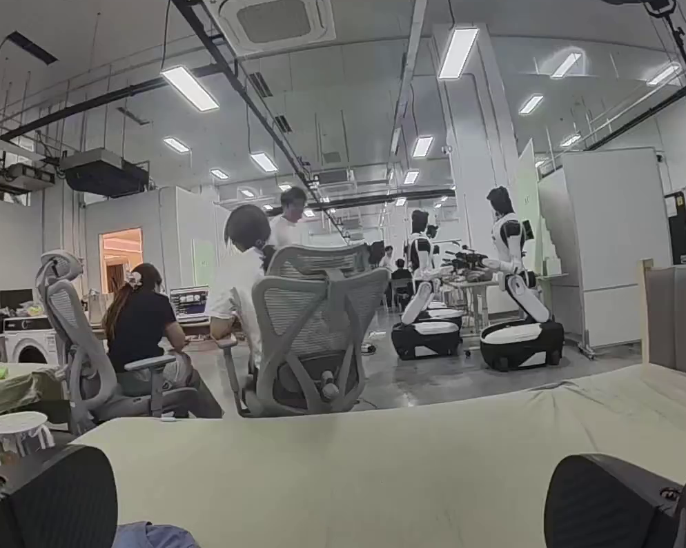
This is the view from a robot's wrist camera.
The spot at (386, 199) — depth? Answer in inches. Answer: Approximately 320.1 inches
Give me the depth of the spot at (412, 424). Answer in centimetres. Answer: Approximately 106.4 centimetres
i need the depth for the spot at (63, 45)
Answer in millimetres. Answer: Approximately 4545 millimetres
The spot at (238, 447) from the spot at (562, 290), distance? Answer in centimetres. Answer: Approximately 349.5 centimetres
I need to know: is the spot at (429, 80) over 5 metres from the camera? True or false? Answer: True
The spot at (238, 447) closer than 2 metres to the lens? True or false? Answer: True
